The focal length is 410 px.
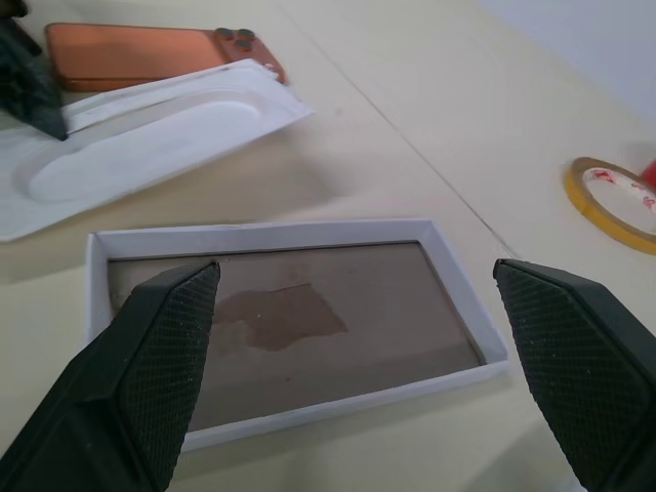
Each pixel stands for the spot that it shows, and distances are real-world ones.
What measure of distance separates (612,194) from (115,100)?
40.7 cm

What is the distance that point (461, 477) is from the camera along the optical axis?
164 mm

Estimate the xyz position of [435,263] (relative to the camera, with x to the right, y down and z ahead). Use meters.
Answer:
(0.068, 0.011, 0.244)

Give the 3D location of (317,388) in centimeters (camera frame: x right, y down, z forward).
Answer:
(-0.2, 6.1, 17.3)

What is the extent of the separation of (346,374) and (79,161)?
0.602 feet

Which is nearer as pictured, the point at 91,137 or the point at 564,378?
the point at 564,378

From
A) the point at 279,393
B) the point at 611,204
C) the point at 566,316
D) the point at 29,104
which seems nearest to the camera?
the point at 566,316

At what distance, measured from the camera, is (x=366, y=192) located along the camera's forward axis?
0.900ft

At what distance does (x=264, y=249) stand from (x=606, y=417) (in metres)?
0.173

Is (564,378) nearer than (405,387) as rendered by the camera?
Yes

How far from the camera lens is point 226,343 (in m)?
0.176

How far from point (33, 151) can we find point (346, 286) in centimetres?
18.7

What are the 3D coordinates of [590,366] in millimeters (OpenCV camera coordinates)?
(45, 20, 67)

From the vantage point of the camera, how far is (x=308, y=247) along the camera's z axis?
0.227 metres

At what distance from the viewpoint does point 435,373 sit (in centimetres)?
19.4

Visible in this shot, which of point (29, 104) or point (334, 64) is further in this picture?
point (334, 64)

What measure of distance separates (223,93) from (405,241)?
0.528 feet

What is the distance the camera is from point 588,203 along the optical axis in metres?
0.324

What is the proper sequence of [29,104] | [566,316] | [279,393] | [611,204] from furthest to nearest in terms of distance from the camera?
[611,204]
[29,104]
[279,393]
[566,316]

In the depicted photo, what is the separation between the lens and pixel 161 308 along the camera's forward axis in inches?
2.73

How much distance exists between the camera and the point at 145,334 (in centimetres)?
6.3

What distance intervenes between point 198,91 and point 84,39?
10.0 centimetres

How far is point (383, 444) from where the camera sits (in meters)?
0.164
